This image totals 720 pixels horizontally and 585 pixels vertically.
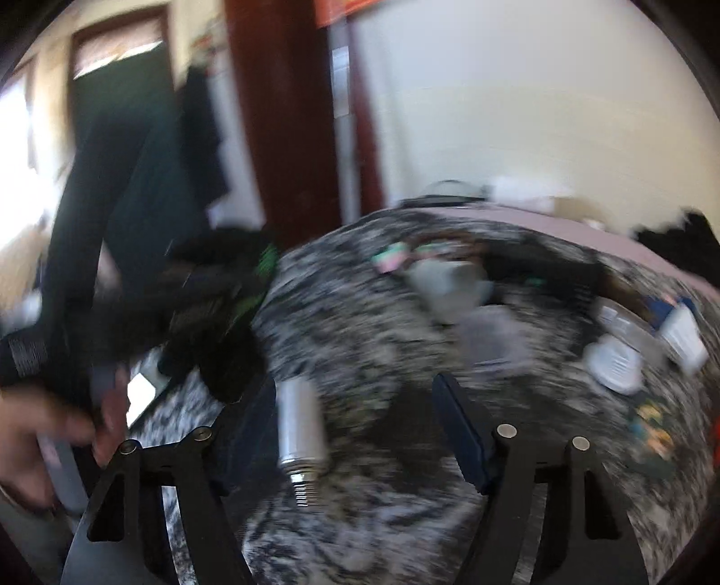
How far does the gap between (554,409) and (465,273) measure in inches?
5.66

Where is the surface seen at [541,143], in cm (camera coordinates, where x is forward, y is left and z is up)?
(45.4, -44.2, 38.4)

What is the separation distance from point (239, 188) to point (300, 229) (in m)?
0.534

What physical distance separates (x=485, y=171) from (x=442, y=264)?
536 millimetres

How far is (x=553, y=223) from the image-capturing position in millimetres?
431

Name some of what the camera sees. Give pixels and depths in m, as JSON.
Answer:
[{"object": "silver cylinder", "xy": [299, 432], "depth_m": 0.161}]

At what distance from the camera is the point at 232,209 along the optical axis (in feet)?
5.592

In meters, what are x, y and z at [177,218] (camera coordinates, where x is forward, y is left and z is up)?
(1.621, 1.274, 0.633)

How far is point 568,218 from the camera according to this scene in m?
0.471

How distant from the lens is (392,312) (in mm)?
283

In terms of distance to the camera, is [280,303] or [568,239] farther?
[568,239]

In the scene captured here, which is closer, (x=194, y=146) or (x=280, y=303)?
(x=280, y=303)

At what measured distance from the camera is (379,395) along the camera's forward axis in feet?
0.660

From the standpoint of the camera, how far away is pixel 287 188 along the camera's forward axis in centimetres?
138.6

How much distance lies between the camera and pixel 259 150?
4.032 ft

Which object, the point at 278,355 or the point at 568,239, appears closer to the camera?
the point at 278,355

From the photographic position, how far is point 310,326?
0.282 m

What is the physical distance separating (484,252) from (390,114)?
2.165 ft
